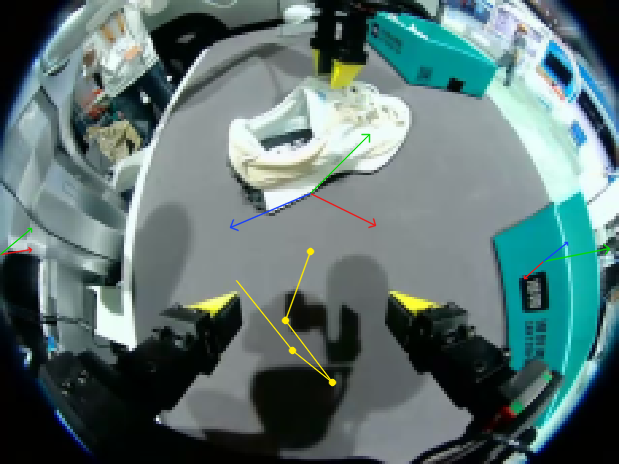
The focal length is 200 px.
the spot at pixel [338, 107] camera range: 21.4cm
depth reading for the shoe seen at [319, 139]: 21.5cm
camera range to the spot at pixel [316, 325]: 21.8cm
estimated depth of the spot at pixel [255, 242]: 25.7cm
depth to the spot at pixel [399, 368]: 19.0cm
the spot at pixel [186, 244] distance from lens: 25.9cm
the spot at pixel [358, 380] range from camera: 18.9cm
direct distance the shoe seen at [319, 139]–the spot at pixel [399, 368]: 29.4cm
